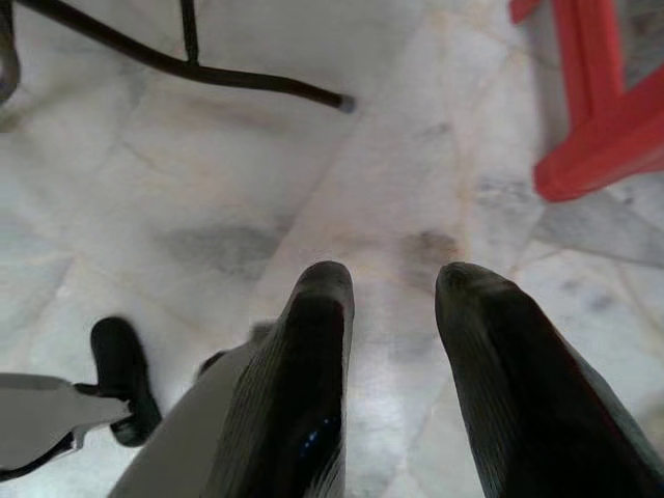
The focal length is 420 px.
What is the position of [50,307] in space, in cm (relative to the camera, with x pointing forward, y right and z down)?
(65.7, -44.8, 9.9)

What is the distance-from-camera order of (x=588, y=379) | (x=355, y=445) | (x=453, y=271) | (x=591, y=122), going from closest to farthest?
(x=588, y=379)
(x=453, y=271)
(x=591, y=122)
(x=355, y=445)

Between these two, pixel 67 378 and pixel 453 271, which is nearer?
pixel 453 271

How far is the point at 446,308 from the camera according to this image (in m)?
0.09

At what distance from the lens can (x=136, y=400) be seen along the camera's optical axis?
60.1cm

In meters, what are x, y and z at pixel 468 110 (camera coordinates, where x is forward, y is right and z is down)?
(0.669, 0.215, -0.215)

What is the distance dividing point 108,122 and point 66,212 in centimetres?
16.0

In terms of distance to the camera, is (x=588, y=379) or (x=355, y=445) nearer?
(x=588, y=379)

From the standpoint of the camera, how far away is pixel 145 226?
2.175ft

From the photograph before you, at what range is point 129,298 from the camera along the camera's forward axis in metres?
0.65

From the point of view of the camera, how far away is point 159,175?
67.1cm

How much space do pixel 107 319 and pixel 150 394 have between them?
0.14 m

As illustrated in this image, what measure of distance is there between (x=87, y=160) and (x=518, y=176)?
0.69 metres

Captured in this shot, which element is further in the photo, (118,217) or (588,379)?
(118,217)

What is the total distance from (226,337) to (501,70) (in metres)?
0.61

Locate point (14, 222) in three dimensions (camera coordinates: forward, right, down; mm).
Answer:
(675, -520, -36)

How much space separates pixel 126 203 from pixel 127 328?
197 mm

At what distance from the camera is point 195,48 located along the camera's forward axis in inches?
21.31

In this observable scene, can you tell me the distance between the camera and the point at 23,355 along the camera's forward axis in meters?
0.65

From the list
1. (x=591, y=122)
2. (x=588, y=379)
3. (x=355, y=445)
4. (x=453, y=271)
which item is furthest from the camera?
(x=355, y=445)

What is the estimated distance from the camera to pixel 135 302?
2.135 feet

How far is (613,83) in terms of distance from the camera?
19.04 inches

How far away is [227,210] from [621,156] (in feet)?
1.76
